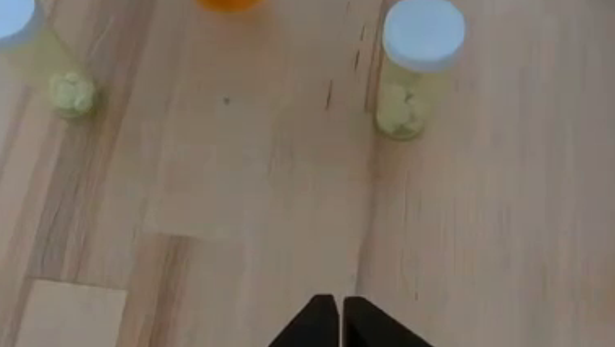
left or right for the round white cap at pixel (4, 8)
left
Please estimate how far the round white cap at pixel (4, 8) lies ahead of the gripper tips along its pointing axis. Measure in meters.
0.105
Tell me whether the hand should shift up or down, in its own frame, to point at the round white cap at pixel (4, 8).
up
